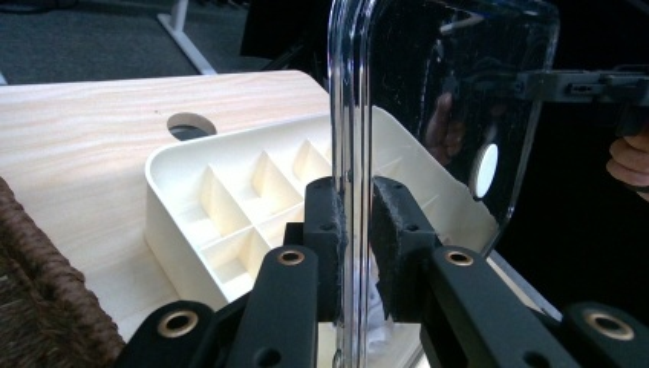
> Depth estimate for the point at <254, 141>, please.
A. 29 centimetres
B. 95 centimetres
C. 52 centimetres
A.
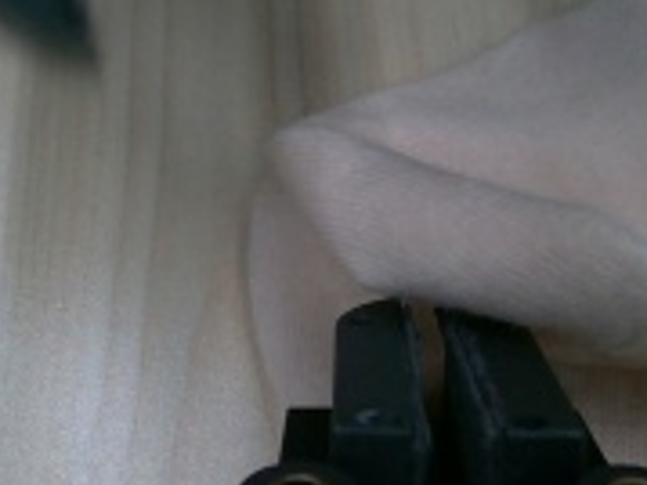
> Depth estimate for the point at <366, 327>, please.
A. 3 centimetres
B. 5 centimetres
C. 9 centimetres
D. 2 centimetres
C.
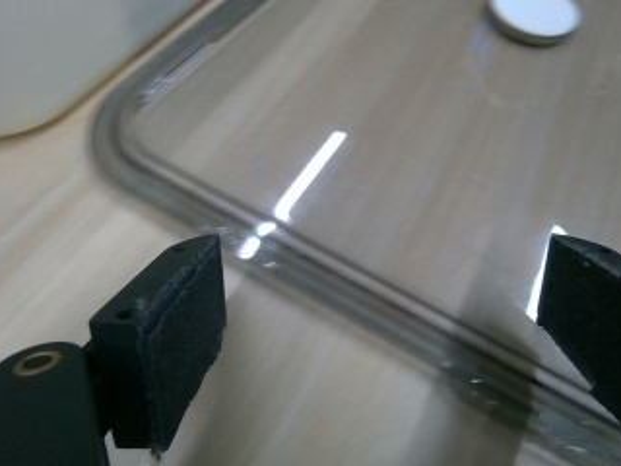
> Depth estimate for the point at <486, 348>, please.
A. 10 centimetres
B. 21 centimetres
A.
